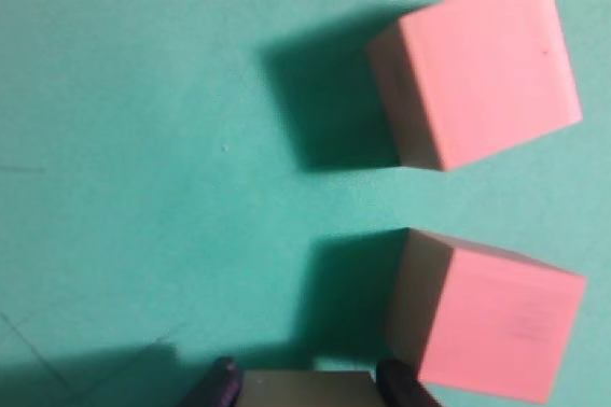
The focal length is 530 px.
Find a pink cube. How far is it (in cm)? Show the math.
Location: (473, 74)
Endpoints: (385, 104), (566, 48)
Span in pixels = sqrt((566 - 385)^2 + (104 - 48)^2) = 189 px
Physical span ≈ 3.9 cm
Depth = focal length * physical span / span in pixels = 530 * 3.9 / 189 = 10.9 cm
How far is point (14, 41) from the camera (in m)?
0.12
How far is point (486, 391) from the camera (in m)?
0.11
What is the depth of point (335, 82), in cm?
12.7
